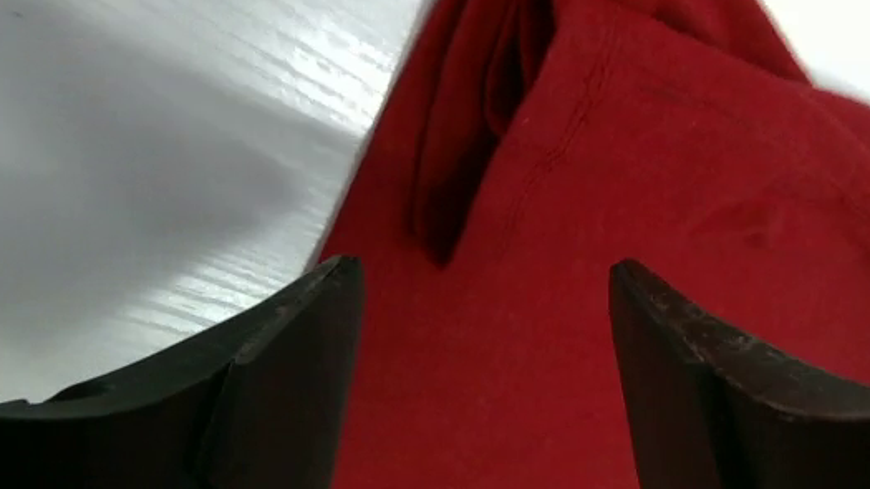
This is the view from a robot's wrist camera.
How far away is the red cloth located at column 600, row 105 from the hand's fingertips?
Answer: approx. 0.066 m
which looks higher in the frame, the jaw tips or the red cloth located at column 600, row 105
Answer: the red cloth located at column 600, row 105
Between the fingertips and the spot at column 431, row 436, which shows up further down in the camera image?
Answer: the spot at column 431, row 436
